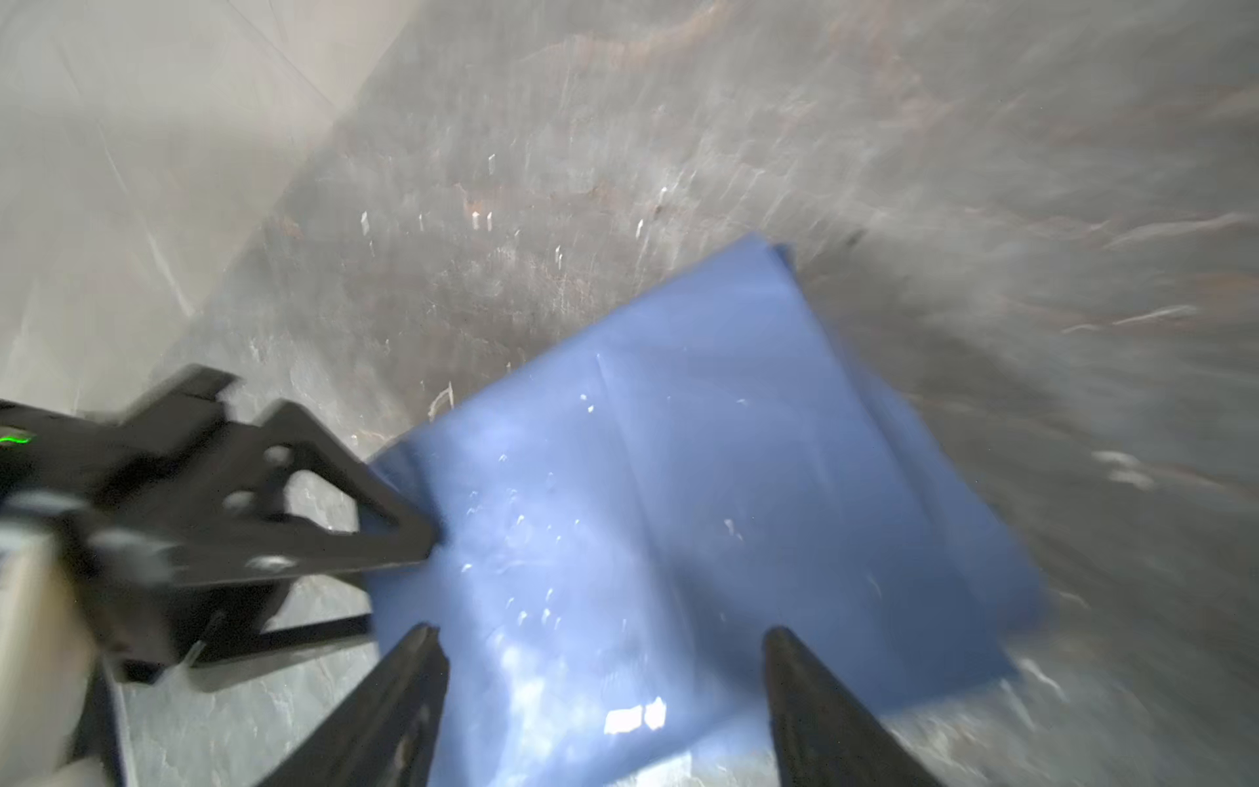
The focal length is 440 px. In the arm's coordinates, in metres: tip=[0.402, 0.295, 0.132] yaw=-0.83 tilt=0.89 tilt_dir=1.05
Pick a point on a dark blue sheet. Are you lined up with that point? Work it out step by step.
Dark blue sheet: at (692, 484)
Spot straight below the gripper: (661, 627)
Offset right in the picture ~ 0.012 m
Offset up in the picture ~ 0.040 m
Picture right, in the arm's axes = (cos(yaw), sin(yaw)) = (cos(-0.83), sin(-0.83)) = (0.675, -0.738)
Picture up, in the arm's axes = (-sin(yaw), cos(yaw)) = (0.738, 0.675)
Move = offset right * picture right + offset up * picture up = 0.012 * (0.675, -0.738) + 0.040 * (0.738, 0.675) = (0.038, 0.018) m
New position = tip + move = (0.402, 0.295) + (0.038, 0.018) = (0.440, 0.313) m
Length of the move = sqrt(0.038**2 + 0.018**2) = 0.042 m
Lined up (within 0.02 m)? 0.042 >= 0.02, so no
